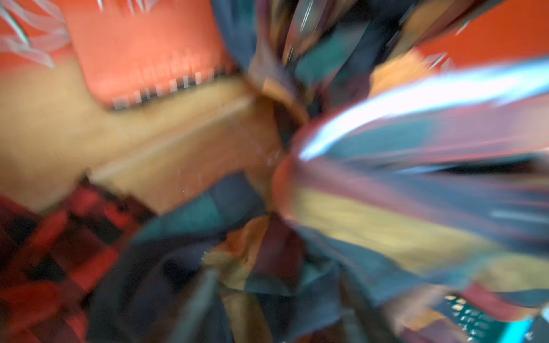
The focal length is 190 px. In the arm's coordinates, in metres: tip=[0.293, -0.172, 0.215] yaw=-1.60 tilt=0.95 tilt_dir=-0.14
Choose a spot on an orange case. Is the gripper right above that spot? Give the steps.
Orange case: pixel (149, 54)
Where the gripper would land: (255, 272)
Error right in the image ≈ -0.199 m
Error up in the image ≈ 0.309 m
Image right, in the arm's axes = (cos(yaw), sin(yaw)) = (cos(-1.60), sin(-1.60)) = (-0.029, -1.000)
Image up, in the arm's axes = (-sin(yaw), cos(yaw)) = (1.000, -0.029)
Move = error right · image right + error up · image up = -0.199 · (-0.029, -1.000) + 0.309 · (1.000, -0.029) = (0.315, 0.190) m
New position = tip + move = (0.293, -0.172) + (0.315, 0.190) = (0.608, 0.018) m
Length of the move = √(0.315² + 0.190²) = 0.368 m
Lined up (within 0.02 m)? 0.368 ≥ 0.02, so no
